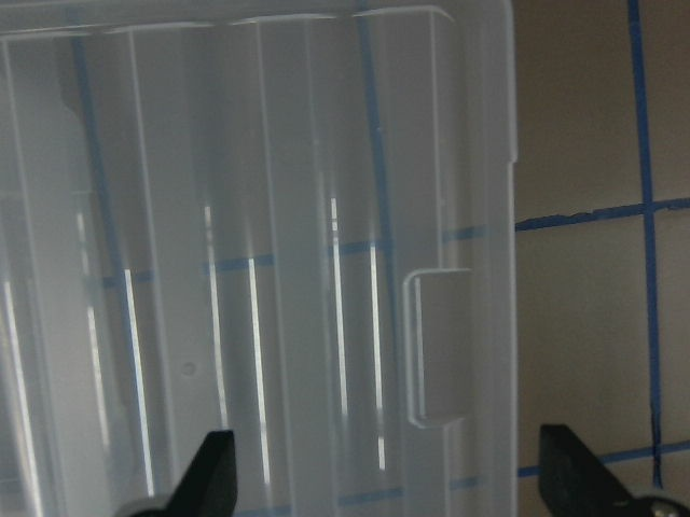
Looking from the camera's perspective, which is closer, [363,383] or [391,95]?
[391,95]

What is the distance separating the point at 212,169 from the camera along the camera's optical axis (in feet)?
1.405

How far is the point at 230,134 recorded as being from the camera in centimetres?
42.5

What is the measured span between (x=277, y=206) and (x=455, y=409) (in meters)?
0.250

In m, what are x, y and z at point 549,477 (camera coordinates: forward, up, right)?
(0.139, -0.061, 0.056)

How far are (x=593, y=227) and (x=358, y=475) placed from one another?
31.6 centimetres

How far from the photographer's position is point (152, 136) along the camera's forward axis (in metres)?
0.421

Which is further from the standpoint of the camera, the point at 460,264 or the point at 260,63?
the point at 460,264

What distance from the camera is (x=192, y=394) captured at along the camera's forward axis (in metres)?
0.453

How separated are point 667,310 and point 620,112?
0.623ft

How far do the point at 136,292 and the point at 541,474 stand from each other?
1.247ft

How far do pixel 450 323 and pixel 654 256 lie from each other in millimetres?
199

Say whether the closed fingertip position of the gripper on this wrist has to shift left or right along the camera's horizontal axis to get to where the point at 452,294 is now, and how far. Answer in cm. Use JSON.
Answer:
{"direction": "right", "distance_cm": 8.4}

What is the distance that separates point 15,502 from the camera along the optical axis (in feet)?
1.486

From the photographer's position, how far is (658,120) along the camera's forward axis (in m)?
0.445

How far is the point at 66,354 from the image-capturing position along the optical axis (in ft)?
1.438

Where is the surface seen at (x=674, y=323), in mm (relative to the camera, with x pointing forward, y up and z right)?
(471, -62, 308)

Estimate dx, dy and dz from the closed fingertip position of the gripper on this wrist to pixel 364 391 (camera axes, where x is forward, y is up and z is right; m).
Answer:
(0.303, -0.065, 0.005)

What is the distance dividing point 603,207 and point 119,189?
42.6 cm

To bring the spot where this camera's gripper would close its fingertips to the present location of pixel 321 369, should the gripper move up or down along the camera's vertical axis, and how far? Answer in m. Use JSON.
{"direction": "down", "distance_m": 0.044}

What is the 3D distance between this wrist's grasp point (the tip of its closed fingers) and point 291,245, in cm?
29.6

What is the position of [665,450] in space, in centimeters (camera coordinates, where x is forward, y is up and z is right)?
(48.8, -18.9, 31.2)

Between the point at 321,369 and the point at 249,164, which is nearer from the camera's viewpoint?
the point at 249,164

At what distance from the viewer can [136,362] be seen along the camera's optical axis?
1.461ft

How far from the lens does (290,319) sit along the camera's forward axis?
1.475ft
